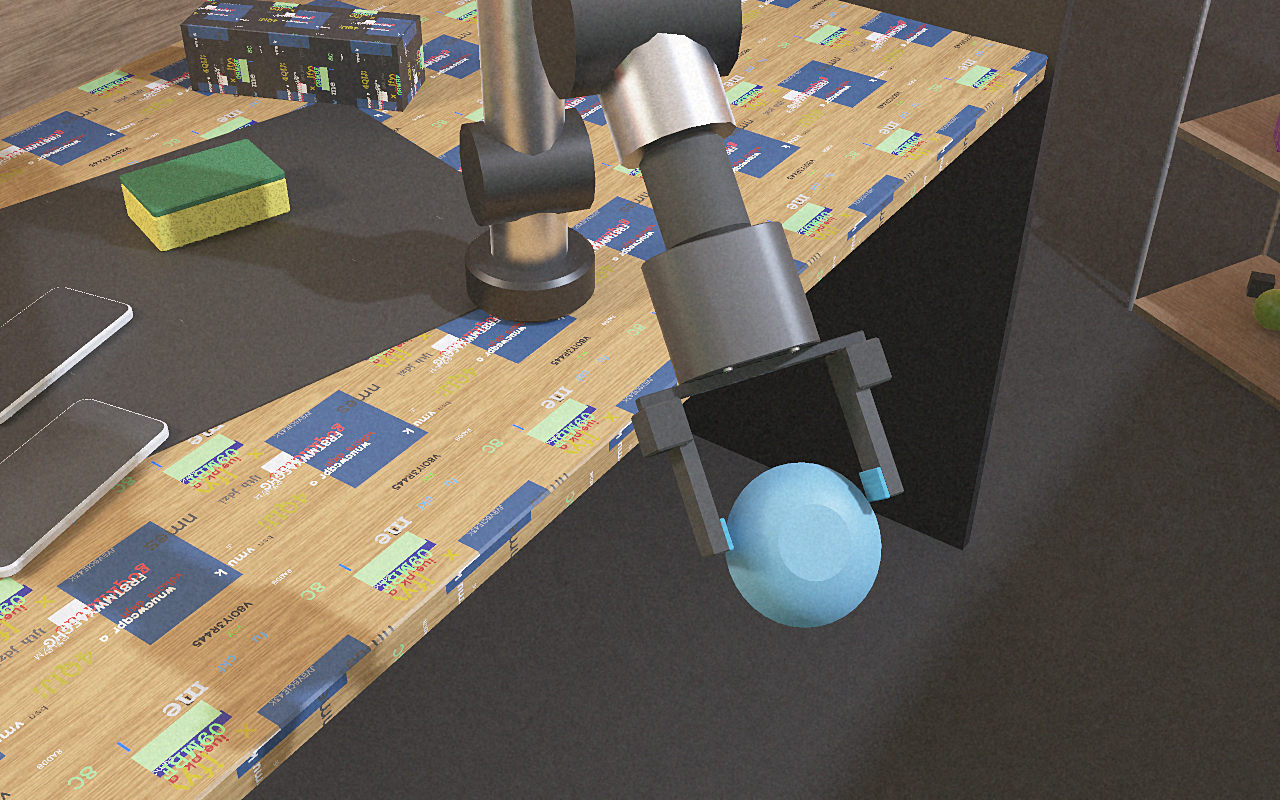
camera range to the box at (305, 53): 1.4 metres.
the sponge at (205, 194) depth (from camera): 1.2 metres.
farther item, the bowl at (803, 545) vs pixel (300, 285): Pixel (300, 285).
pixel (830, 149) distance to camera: 1.4 metres.
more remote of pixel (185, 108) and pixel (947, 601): Pixel (947, 601).
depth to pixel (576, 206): 1.1 metres.
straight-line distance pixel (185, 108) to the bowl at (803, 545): 0.9 metres.
